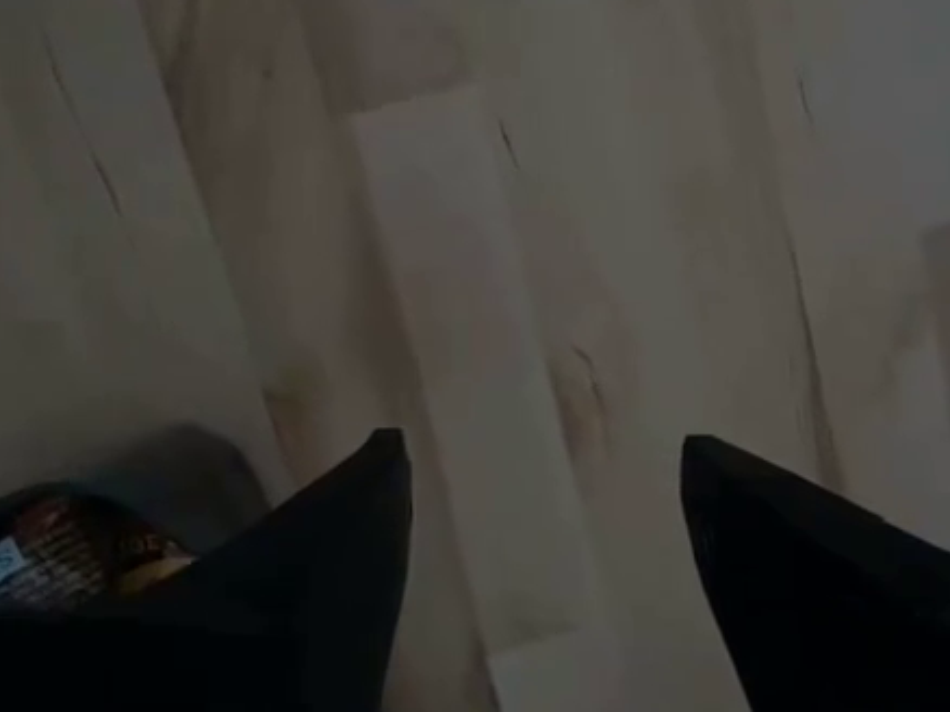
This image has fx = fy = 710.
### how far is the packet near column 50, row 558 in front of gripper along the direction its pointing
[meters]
0.060m.

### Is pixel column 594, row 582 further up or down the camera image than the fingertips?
Down.

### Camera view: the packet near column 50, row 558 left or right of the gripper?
Left.

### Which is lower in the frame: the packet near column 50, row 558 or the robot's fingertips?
The packet near column 50, row 558.

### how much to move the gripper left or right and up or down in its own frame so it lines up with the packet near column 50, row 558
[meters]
Left by 0.130m; down by 0.068m.

